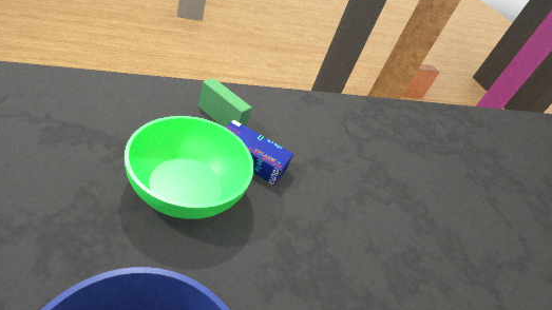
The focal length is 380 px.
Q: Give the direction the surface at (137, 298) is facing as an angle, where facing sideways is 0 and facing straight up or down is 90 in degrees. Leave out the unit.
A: 2
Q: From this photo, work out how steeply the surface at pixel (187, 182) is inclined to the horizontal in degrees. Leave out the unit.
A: 0
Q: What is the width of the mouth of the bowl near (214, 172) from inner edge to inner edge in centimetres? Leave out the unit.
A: 11.1
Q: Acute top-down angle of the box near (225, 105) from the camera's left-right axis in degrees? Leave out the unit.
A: 40
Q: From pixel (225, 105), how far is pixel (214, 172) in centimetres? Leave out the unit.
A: 8.8
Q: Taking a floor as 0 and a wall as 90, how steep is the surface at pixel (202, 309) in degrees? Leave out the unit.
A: 89
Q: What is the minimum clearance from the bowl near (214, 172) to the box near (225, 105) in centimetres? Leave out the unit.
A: 4.2
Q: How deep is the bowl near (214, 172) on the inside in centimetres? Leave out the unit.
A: 3.8
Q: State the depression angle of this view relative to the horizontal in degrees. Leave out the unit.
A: 40
